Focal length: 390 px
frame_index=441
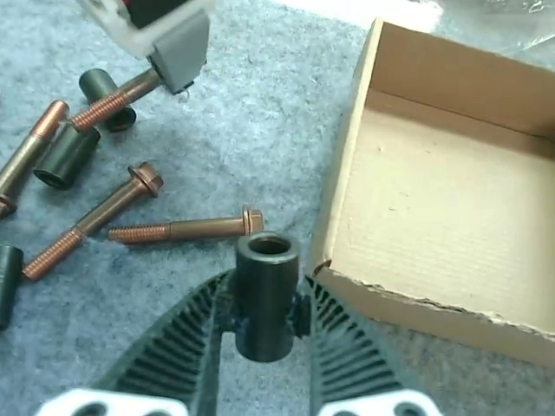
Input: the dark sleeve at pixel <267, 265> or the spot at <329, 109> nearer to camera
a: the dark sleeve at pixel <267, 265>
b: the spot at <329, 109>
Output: a
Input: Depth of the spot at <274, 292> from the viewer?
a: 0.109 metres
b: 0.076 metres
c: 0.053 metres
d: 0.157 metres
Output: a
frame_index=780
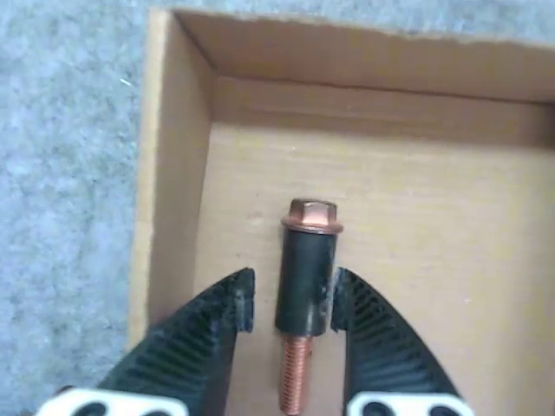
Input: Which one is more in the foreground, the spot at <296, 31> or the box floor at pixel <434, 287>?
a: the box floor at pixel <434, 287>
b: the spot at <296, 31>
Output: b
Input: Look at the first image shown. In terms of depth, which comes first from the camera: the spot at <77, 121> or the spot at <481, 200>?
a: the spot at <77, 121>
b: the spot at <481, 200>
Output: a
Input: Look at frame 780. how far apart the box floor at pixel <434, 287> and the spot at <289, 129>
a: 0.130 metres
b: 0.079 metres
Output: b
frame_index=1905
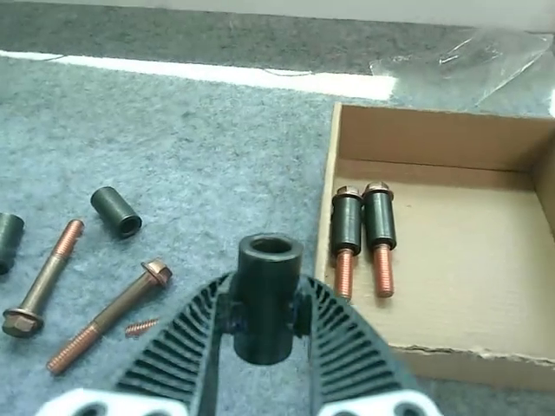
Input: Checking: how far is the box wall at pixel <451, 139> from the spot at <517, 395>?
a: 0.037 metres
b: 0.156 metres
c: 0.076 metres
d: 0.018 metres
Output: b
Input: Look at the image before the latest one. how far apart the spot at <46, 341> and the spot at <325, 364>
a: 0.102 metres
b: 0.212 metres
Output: a
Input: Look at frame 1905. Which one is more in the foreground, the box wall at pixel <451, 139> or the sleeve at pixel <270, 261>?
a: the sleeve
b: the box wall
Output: a
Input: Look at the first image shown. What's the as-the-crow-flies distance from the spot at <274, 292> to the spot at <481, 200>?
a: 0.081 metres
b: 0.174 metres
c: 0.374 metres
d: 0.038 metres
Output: b
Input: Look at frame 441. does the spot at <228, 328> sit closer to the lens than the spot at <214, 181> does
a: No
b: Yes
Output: b
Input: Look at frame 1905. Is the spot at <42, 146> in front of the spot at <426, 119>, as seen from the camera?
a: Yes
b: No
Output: b
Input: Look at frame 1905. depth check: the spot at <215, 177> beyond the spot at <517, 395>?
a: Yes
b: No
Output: a
